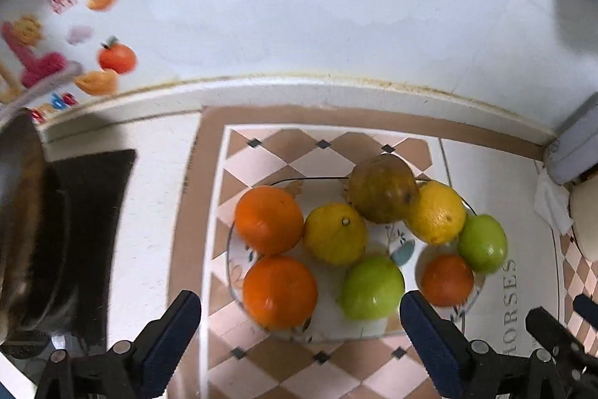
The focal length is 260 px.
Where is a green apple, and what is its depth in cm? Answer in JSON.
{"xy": [373, 287], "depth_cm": 19.5}
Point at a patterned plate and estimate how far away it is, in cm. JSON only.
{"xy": [386, 330], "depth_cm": 21.2}
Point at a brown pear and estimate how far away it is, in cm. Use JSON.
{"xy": [382, 189], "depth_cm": 19.7}
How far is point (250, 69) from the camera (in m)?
0.271
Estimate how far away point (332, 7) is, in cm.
18.6
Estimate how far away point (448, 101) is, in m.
0.281
